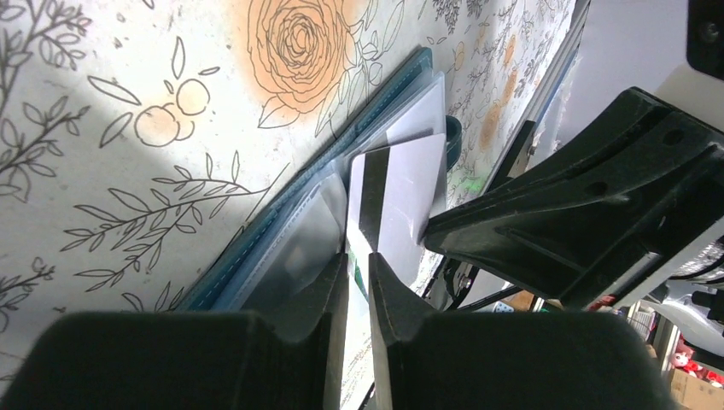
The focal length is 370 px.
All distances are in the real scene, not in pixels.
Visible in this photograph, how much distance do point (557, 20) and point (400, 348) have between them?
42.0 cm

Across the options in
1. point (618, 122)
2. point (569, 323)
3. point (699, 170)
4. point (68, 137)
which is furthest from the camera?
point (618, 122)

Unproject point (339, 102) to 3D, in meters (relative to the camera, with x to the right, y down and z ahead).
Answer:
(-0.009, -0.037, 0.128)

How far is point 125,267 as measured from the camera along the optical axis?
0.084m

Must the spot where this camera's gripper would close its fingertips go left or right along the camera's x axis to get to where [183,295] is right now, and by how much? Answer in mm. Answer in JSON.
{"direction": "left", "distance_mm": 48}

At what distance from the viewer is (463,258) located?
188mm

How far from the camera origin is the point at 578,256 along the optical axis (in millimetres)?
183

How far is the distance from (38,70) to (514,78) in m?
0.311

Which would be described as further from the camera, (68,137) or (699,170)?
(699,170)

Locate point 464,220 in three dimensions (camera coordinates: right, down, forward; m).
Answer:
(0.049, 0.006, 0.179)

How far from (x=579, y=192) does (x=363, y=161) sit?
102 mm

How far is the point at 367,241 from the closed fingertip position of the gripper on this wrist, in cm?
0.9

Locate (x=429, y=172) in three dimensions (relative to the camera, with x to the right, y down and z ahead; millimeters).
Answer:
(31, -18, 175)

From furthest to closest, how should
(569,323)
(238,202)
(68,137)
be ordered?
(238,202) > (68,137) > (569,323)

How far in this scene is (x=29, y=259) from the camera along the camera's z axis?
68mm

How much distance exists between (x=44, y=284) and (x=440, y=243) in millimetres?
151

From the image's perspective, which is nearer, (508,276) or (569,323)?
(569,323)

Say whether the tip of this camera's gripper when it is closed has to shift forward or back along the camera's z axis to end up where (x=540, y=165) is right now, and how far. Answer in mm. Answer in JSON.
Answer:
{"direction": "forward", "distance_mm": 33}

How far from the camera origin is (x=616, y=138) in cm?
16.5

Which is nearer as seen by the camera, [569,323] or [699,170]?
[569,323]

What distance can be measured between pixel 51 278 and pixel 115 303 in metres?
0.016

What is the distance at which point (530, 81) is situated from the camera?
351mm

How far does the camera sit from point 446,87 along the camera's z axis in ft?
0.648

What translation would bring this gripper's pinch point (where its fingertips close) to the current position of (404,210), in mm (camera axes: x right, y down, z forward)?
(21, -18, 19)

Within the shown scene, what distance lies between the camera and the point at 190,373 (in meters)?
0.031

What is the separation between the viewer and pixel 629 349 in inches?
1.27
